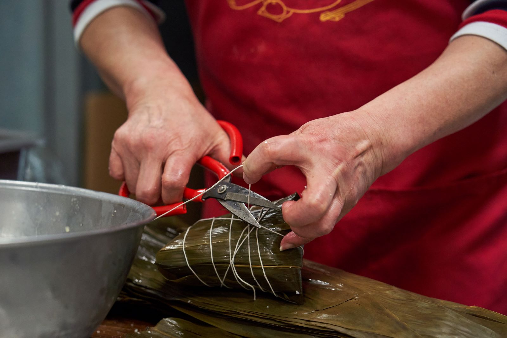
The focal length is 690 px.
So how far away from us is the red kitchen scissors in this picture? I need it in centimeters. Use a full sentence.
The range from the camera to the red kitchen scissors is 68.4 cm.
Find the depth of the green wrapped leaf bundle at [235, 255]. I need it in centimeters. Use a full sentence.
From the viewpoint of this photo, the green wrapped leaf bundle at [235, 255] is 66.8 cm away.
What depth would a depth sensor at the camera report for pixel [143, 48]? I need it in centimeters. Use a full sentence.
The range from the camera to pixel [143, 48] is 85.1 cm.
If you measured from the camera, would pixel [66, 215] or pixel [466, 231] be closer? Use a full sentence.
Of pixel [66, 215] and pixel [466, 231], the one in front from the camera's view is pixel [66, 215].
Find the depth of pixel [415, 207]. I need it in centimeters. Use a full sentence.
Pixel [415, 207] lies at roughly 83.0 cm from the camera.
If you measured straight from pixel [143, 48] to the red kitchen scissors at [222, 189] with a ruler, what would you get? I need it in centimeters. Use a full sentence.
The distance of pixel [143, 48] from the red kitchen scissors at [222, 189] is about 26.0 cm.
